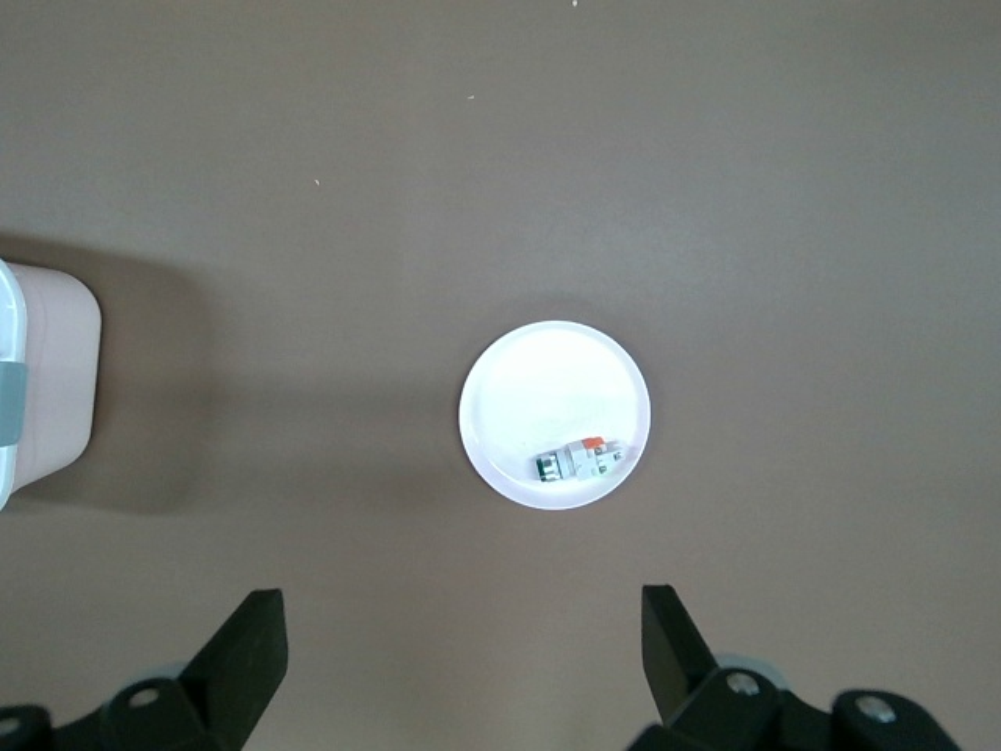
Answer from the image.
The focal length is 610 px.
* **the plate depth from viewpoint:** 23.5 inches.
